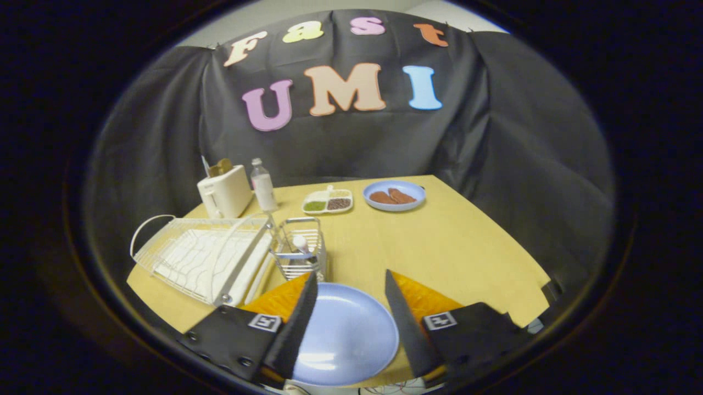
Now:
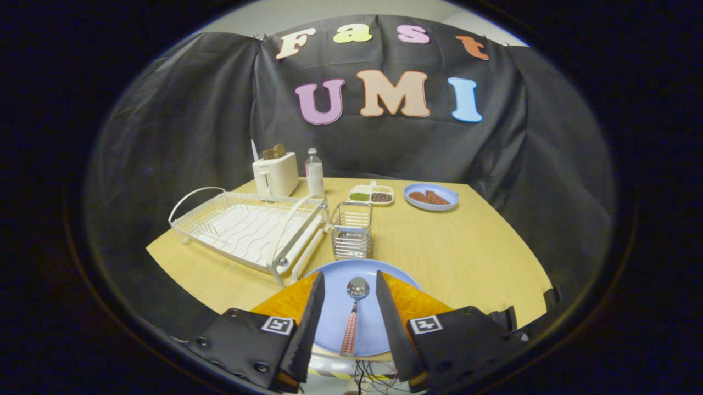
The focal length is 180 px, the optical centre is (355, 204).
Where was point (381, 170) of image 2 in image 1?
[338, 171]
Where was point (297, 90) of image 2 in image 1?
[244, 96]
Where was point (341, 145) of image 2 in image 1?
[293, 149]
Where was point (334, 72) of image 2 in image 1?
[281, 73]
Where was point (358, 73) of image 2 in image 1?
[306, 71]
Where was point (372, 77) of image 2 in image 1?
[321, 73]
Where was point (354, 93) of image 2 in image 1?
[303, 93]
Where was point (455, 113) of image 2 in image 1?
[412, 102]
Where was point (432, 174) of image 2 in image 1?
[394, 169]
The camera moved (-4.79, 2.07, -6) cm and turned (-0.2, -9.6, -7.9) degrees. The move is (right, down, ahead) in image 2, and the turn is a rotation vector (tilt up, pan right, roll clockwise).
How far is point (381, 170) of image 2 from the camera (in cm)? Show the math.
In image 1: (338, 171)
Lens distortion: small
Corrected for the turn = (338, 171) rotated by (0.2, 9.6, 7.9) degrees = (373, 170)
Parallax in x = 373 − 381 = -8 px, too small to triangulate
Depth by eye ≈ 89.8 cm
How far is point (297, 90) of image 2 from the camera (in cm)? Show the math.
In image 1: (244, 96)
Lens distortion: too large to triangulate
Depth by eye ≈ 78.2 cm
